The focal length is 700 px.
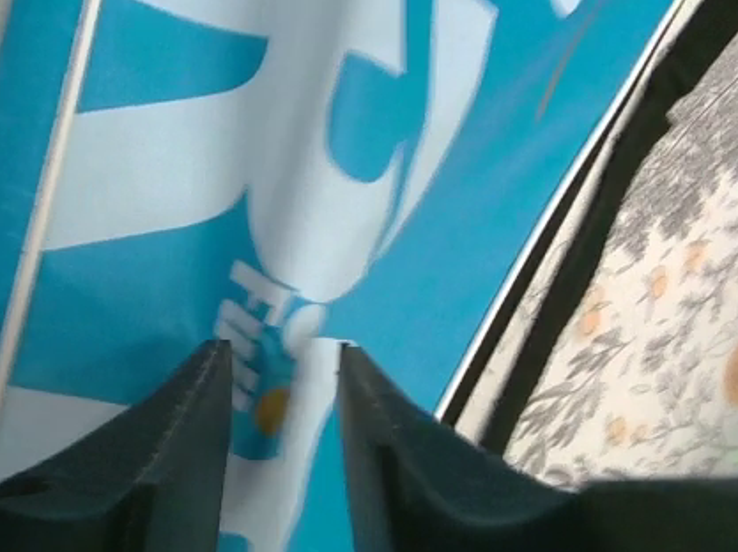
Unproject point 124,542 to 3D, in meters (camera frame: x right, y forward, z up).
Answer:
(-0.019, 0.052, -0.021)

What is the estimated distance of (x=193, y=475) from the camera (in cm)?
9.2

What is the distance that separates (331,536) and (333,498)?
0.01 meters

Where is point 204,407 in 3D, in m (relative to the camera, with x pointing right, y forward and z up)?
(-0.026, 0.107, -0.021)

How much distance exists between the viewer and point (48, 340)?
147 mm

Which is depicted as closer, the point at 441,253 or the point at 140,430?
the point at 140,430

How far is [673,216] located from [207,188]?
238 millimetres

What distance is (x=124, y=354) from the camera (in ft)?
0.50

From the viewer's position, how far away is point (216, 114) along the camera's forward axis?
0.501 feet

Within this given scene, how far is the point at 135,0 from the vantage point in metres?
0.15

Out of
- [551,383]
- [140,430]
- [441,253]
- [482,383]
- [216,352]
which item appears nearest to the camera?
[140,430]

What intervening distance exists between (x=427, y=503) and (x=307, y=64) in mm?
105

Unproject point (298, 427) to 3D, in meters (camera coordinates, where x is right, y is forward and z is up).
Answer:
(-0.017, 0.161, -0.035)

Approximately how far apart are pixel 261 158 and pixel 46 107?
0.05 metres

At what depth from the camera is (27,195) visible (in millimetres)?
141

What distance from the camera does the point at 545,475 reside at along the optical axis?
0.30m

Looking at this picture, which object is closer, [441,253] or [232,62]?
[232,62]

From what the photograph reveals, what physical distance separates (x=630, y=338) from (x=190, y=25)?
24.3 centimetres

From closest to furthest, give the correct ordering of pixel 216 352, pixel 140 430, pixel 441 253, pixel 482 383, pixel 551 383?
1. pixel 140 430
2. pixel 216 352
3. pixel 441 253
4. pixel 482 383
5. pixel 551 383

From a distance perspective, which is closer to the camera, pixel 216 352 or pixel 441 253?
pixel 216 352

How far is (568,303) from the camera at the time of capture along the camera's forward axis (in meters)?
0.28

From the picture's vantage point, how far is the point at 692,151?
319 millimetres
